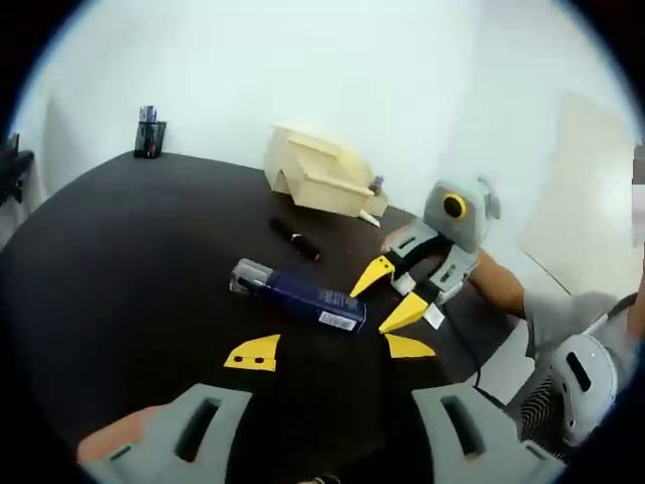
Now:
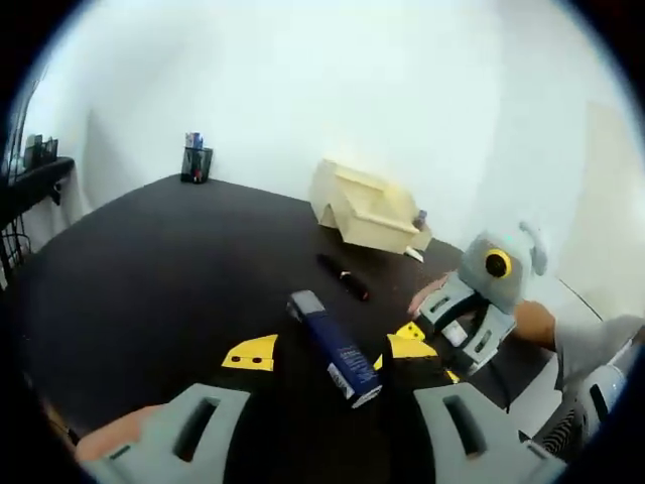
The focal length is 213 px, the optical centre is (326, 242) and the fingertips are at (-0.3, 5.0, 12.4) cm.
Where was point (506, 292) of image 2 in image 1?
[464, 231]
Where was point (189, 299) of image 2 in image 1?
[143, 272]
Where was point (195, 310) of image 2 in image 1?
[149, 282]
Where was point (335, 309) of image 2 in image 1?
[288, 270]
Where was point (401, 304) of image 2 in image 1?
[358, 266]
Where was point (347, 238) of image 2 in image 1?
[298, 201]
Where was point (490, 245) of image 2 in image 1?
[446, 191]
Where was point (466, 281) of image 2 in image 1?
[429, 224]
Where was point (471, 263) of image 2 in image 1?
[431, 207]
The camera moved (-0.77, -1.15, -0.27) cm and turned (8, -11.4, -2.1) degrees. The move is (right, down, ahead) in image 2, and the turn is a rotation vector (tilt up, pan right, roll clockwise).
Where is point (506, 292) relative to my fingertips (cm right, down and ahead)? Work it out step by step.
In image 1: (464, 231)
Lens distortion: too large to triangulate
Depth ≈ 13.1 cm
Right of the camera ≈ 15.6 cm
Down from the camera ≈ 4.4 cm
From the fingertips = (right, down, depth) − fingertips = (15.6, 4.4, 13.1) − (-0.3, 5.0, 12.4) = (15.9, -0.6, 0.7) cm
Between the fingers? no
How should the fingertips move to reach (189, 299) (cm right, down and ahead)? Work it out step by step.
In image 1: (143, 272)
Lens distortion: too large to triangulate
Depth ≈ 17.0 cm
Right of the camera ≈ -13.2 cm
Down from the camera ≈ 5.6 cm
From the fingertips = (right, down, depth) − fingertips = (-13.2, 5.6, 17.0) − (-0.3, 5.0, 12.4) = (-12.9, 0.6, 4.6) cm
Between the fingers? no
